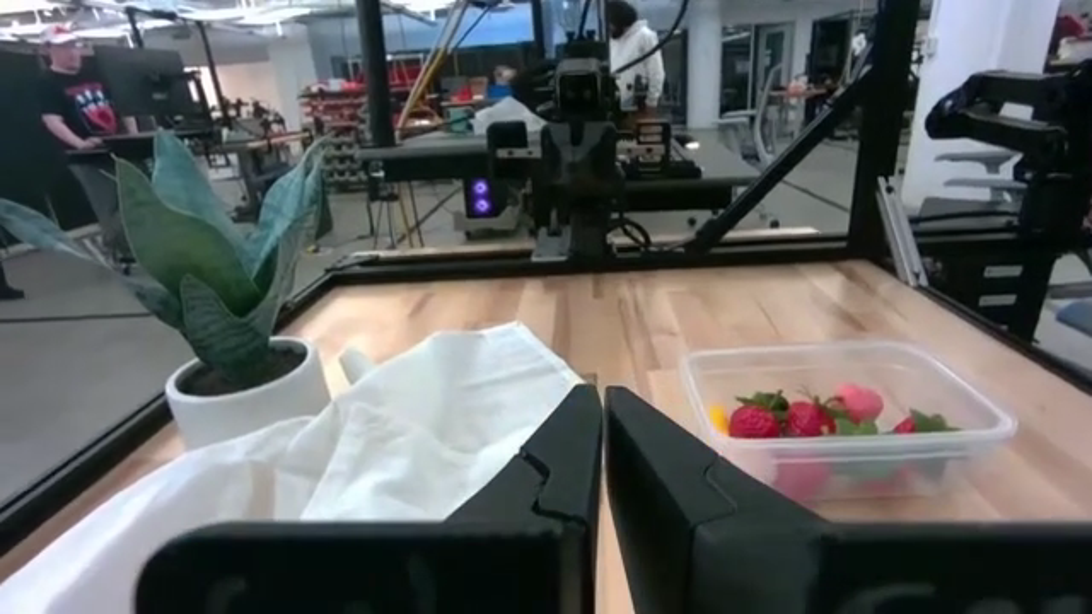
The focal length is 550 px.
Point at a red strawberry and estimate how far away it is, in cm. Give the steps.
Pixel: (753, 425)
Edge pixels: (731, 422), (777, 422)
Apparent size = 777 − 731 = 46 px
Real size ≈ 2.9 cm
Distance = focal length × real size ÷ apparent size = 550 × 2.9 ÷ 46 = 34.7 cm
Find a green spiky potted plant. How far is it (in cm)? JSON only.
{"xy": [214, 278], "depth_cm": 33.3}
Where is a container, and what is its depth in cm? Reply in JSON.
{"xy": [865, 466], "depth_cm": 32.1}
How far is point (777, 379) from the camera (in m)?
0.420
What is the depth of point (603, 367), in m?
0.506
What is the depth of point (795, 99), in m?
4.111
